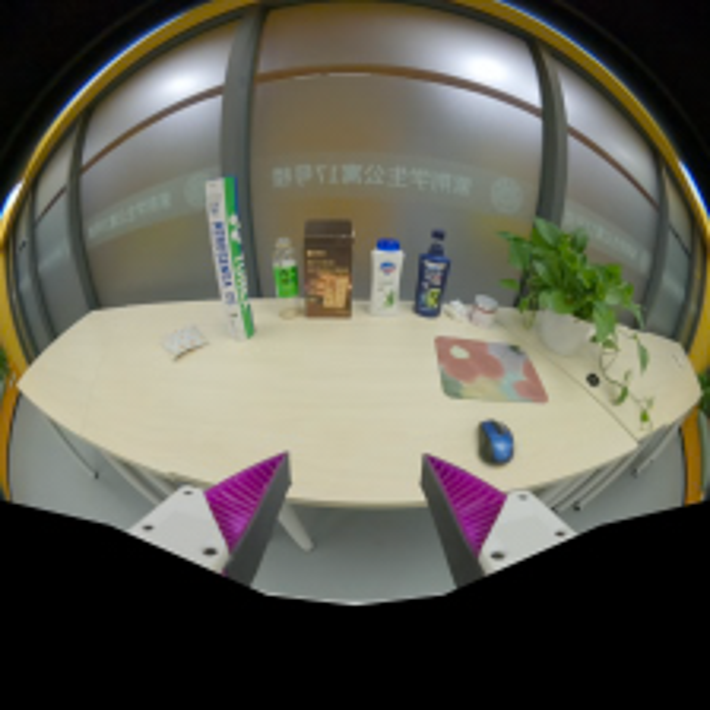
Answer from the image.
<question>How far away from the viewer does the mouse at [496, 442] sit, in centimeters?</question>
<answer>approx. 37.9 centimetres</answer>
<question>depth from camera for the brown box at [328, 267]
Measure in centimeters.</question>
<answer>approx. 63.9 centimetres</answer>
<question>Is the dark bottle at [432, 274] nearer the camera than the tall green-and-white tube at [229, 261], or is it the reverse?</question>
<answer>the tall green-and-white tube</answer>
<question>Estimate the distance that separates the reddish mat at [489, 369] and the dark bottle at [432, 274]. Measure in centimeters.</question>
<answer>approx. 27.4 centimetres</answer>
<question>Which is closer to the camera if you compare the small green bottle at [283, 277] and the spot at pixel [236, 296]?</question>
<answer>the spot at pixel [236, 296]</answer>
<question>Check the photo: how much farther is the spot at pixel [429, 381] than the spot at pixel [549, 521], in centimeters?</question>
<answer>approx. 47.4 centimetres</answer>
<question>The leafy green plant at [572, 274] or the spot at pixel [309, 464], which one's closer?</question>
<answer>the spot at pixel [309, 464]</answer>
<question>Is the reddish mat at [489, 369] nearer to the camera than the spot at pixel [296, 419], or the other way round?</question>
<answer>the spot at pixel [296, 419]</answer>
